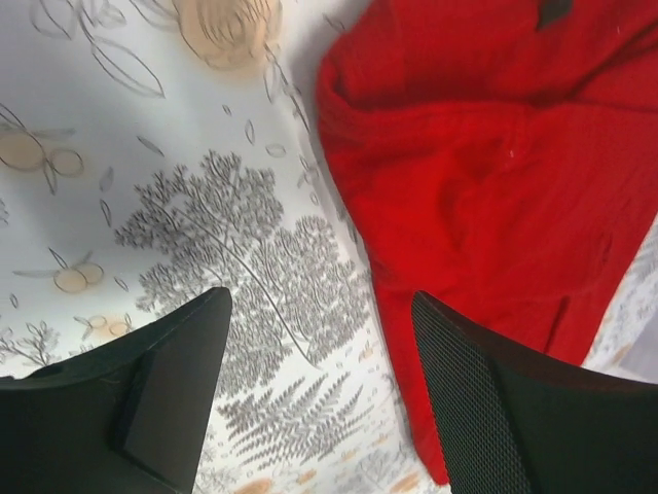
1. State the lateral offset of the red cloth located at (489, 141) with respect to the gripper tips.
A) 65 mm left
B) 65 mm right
B)
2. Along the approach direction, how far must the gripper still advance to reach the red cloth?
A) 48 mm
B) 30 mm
A)
